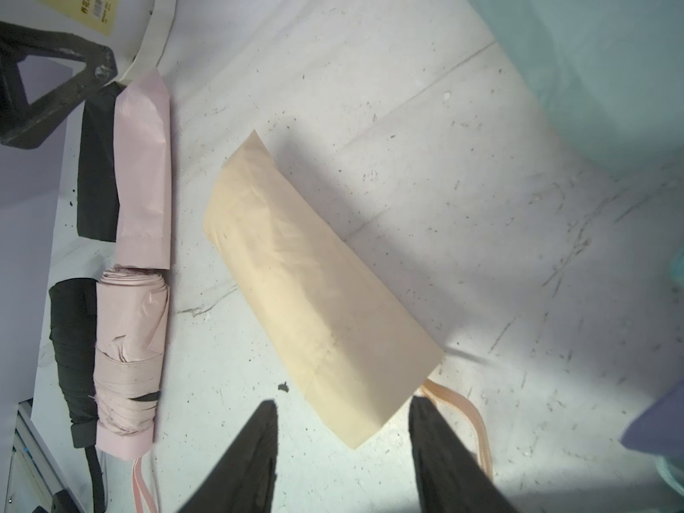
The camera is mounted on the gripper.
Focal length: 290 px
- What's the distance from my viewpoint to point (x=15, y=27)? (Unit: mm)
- Approx. 171 millimetres.
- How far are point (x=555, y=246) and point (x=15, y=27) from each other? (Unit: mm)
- Approx. 320 millimetres.
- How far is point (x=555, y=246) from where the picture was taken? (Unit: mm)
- Approx. 127 millimetres.
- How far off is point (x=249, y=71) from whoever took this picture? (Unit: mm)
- Approx. 237 millimetres.
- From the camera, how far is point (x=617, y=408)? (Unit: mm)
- Approx. 115 millimetres.
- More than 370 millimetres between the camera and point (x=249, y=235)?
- No.
